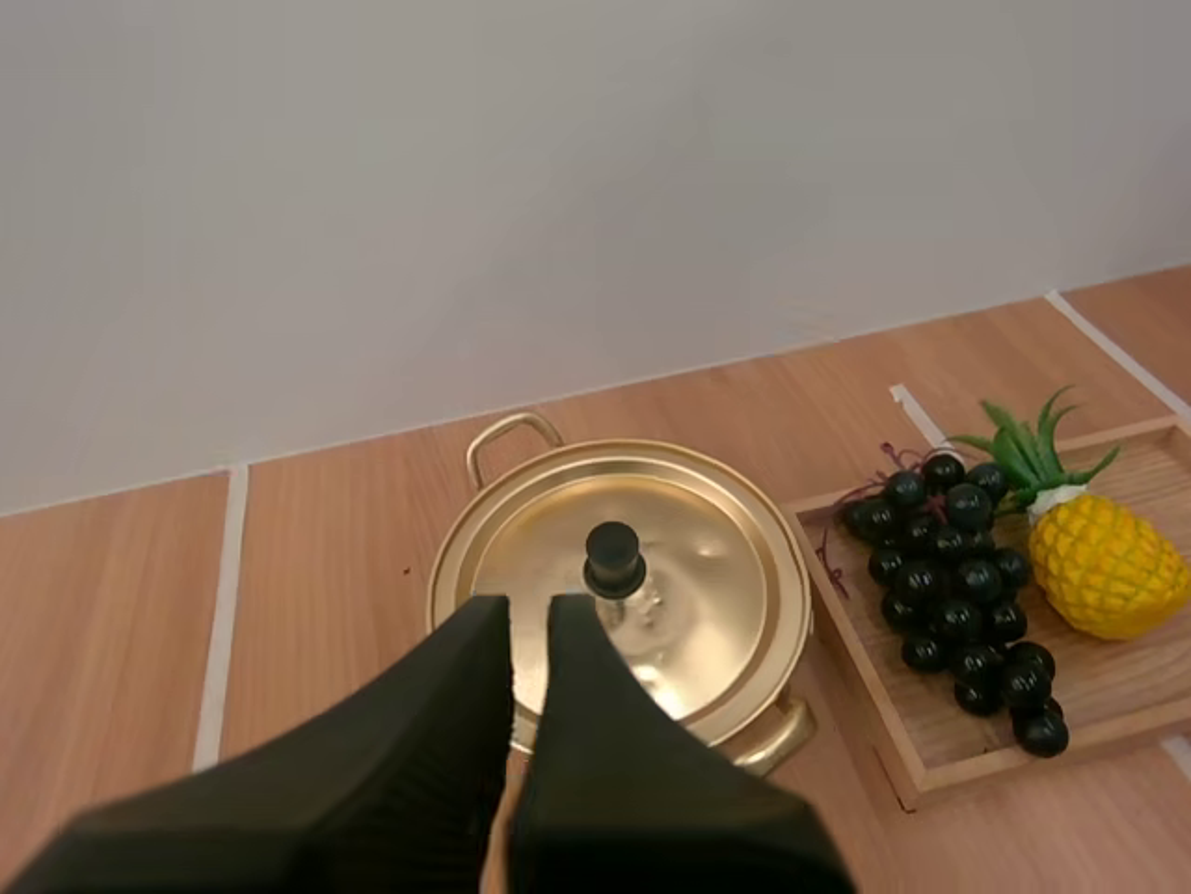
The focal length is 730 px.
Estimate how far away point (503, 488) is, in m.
0.368
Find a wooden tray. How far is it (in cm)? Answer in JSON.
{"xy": [1123, 693], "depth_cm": 34.1}
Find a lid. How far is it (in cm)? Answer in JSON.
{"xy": [689, 516], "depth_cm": 35.2}
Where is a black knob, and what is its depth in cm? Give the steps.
Position in the image: (615, 568)
Endpoints: (615, 522), (615, 598)
Size in pixels = 598 − 522 = 76 px
Real size ≈ 3.4 cm
Depth = focal length × real size ÷ size in pixels = 730 × 3.4 ÷ 76 = 32.7 cm
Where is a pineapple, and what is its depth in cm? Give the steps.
Position in the image: (1110, 572)
Endpoints: (1023, 422), (1147, 630)
Size in pixels = √((1147 − 1023)² + (630 − 422)²) = 242 px
Real size ≈ 11.5 cm
Depth = focal length × real size ÷ size in pixels = 730 × 11.5 ÷ 242 = 34.7 cm
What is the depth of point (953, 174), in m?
0.459
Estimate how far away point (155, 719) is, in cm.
37.1
